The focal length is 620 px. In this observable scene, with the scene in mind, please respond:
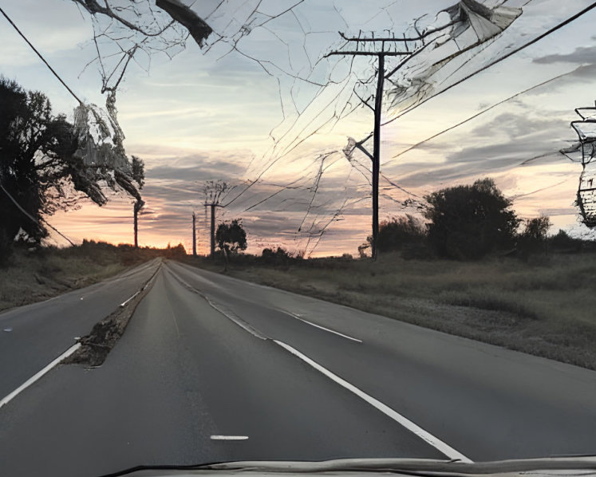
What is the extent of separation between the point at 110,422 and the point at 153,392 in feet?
5.19

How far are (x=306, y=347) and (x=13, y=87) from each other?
39.8 metres

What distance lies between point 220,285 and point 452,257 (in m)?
22.1

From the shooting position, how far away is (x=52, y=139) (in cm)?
4684

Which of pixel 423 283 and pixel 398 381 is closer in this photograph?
pixel 398 381

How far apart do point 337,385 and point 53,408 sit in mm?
3641

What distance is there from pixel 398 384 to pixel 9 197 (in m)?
42.2

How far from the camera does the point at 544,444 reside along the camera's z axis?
223 inches

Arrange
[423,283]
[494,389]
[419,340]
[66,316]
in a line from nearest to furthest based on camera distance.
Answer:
[494,389]
[419,340]
[66,316]
[423,283]

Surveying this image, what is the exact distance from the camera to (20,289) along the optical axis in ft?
104

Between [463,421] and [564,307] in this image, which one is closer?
[463,421]

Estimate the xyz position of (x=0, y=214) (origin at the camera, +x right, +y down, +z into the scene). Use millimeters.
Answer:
(-20773, -1699, 44890)

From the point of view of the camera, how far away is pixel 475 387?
8.63 meters

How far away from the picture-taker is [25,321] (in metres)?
18.0

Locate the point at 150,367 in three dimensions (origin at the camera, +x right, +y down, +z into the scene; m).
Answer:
(-2.39, 2.09, 10.27)

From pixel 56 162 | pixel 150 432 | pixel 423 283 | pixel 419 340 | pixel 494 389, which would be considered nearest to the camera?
pixel 150 432

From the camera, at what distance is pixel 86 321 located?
17575 millimetres

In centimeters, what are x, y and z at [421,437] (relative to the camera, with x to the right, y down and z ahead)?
(120, 194, 599)

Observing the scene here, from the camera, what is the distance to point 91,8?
11365mm

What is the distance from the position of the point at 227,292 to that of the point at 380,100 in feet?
39.8

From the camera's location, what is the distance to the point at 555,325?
671 inches

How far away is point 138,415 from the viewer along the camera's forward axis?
699cm

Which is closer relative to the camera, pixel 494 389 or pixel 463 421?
pixel 463 421
